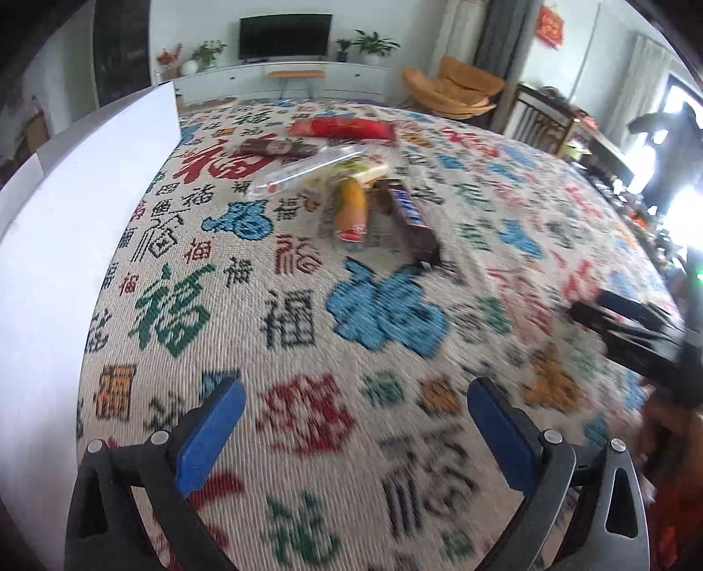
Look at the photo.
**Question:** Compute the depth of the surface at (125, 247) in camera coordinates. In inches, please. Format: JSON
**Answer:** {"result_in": 6.4}

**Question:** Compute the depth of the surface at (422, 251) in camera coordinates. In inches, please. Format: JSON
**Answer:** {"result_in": 6.8}

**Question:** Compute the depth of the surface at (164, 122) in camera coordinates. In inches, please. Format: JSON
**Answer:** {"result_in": 8.4}

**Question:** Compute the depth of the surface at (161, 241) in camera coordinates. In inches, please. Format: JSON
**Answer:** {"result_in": 6.8}

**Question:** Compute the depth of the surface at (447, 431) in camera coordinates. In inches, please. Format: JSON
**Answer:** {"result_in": 4.9}

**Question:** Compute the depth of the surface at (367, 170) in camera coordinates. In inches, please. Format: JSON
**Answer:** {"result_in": 9.0}

